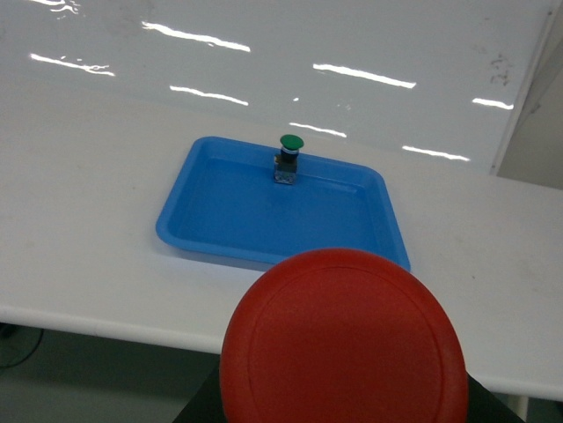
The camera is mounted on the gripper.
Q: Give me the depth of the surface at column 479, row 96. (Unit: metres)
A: 0.760 m
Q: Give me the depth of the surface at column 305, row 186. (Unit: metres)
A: 0.592 m
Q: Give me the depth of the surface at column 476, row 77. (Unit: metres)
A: 0.748 m
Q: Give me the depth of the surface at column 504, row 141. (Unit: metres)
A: 0.792 m
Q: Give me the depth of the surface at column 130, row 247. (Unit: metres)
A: 0.429 m
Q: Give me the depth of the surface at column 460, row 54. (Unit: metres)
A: 0.730 m
